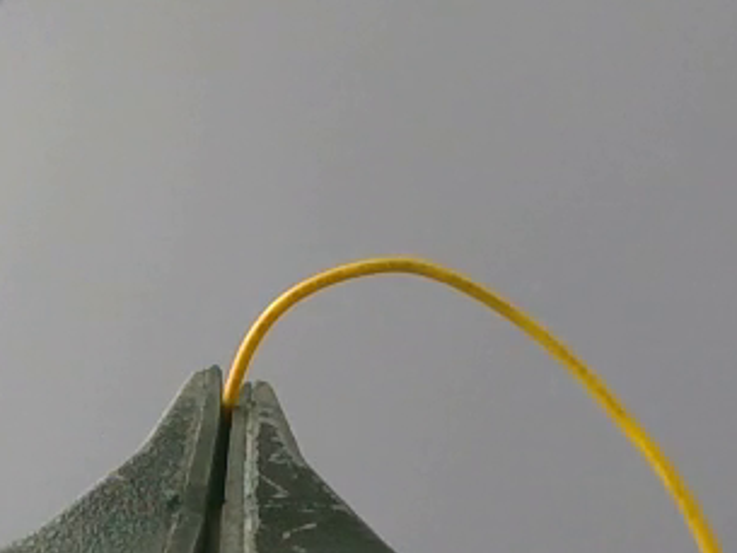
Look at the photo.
Input: Find the depth of the point at column 689, row 411. Give it in inches. Return JSON.
Output: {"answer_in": 27.8}
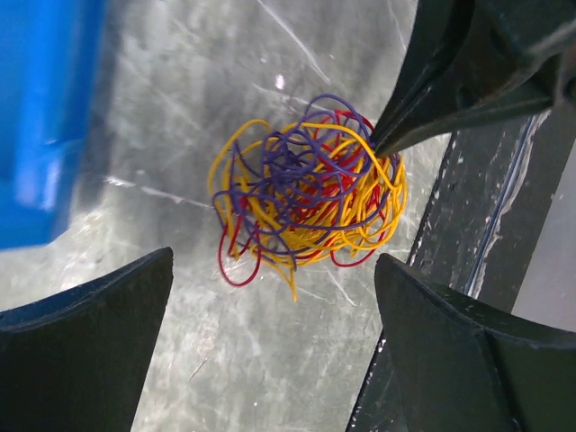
Input: Find the depth of the point at column 138, row 184. Give it in inches. Return JSON.
Output: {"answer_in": 7.7}
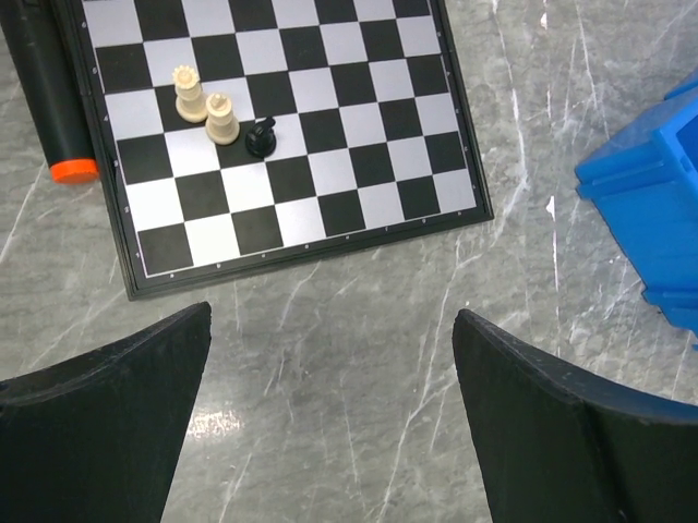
Input: Find the depth of the point at column 224, row 482. Give it in inches. Return JSON.
Output: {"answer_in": 13.7}
